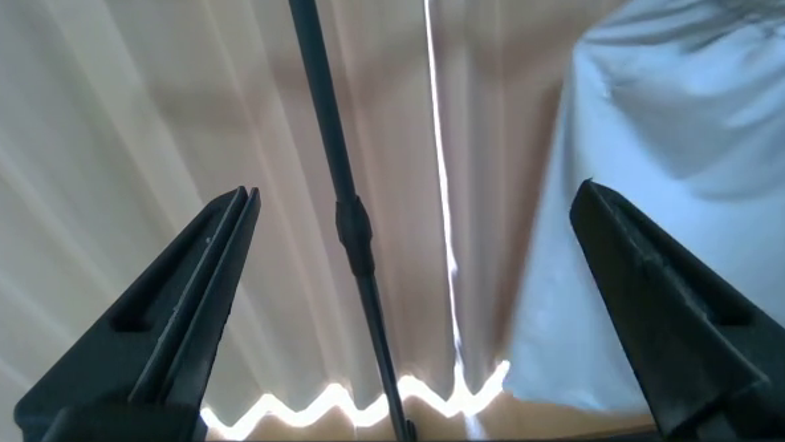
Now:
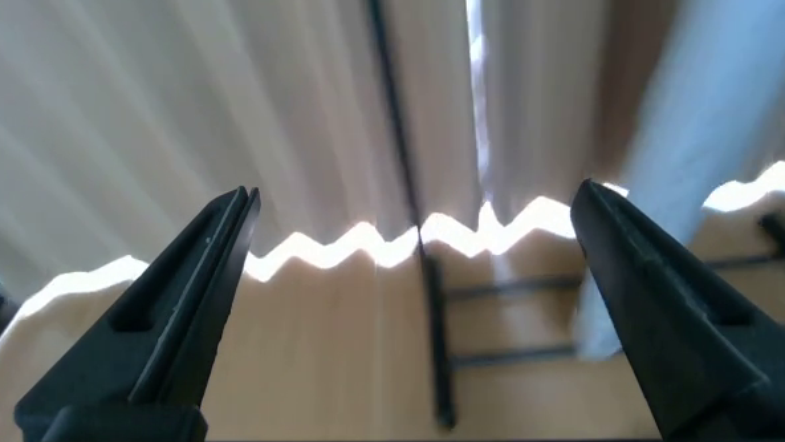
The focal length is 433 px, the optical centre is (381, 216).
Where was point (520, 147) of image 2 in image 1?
[491, 324]
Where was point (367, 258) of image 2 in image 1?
[344, 416]
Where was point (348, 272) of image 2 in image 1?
[324, 430]
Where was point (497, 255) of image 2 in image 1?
[470, 416]
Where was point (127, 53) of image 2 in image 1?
[106, 257]
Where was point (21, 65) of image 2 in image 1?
out of view
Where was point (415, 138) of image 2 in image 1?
[392, 319]
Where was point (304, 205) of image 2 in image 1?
[279, 370]
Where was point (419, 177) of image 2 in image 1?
[395, 349]
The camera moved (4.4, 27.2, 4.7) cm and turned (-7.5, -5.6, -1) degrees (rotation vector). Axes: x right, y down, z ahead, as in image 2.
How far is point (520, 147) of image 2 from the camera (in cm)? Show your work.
Same point in image 1: (491, 324)
Lens distortion: small
Without the rotation = (491, 324) rotated by (7.5, 5.6, 1) degrees = (533, 270)
Shift in y = 270 − 147 = 123 px
Pixels from centre = 270 − 216 = 54 px
Depth = (focal length × move down − pixels from centre × move ahead) / shift = (433 × 27.2 − 54 × 4.7) / 123 = (11777.6 − 253.8) / 123 = 11523.8 / 123 = 93.7 cm
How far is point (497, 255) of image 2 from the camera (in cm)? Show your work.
Same point in image 1: (470, 416)
Lens distortion: small
Without the rotation = (470, 416) rotated by (7.5, 5.6, 1) degrees = (507, 356)
Shift in y = 356 − 255 = 101 px
Pixels from centre = 356 − 216 = 140 px
Depth = (focal length × move down − pixels from centre × move ahead) / shift = (433 × 27.2 − 140 × 4.7) / 101 = (11777.6 − 658) / 101 = 11119.6 / 101 = 110.1 cm
